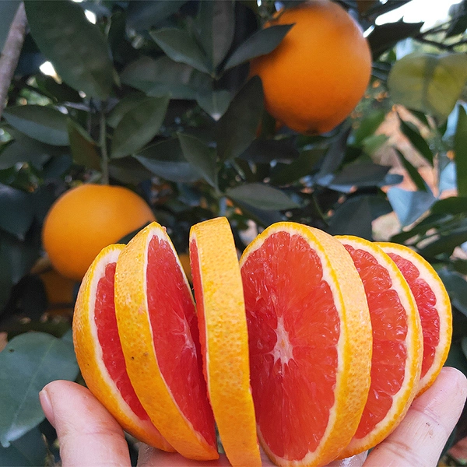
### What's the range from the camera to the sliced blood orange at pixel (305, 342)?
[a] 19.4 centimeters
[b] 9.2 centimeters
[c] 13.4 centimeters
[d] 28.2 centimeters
a

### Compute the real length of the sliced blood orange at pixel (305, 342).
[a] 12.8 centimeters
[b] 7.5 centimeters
b

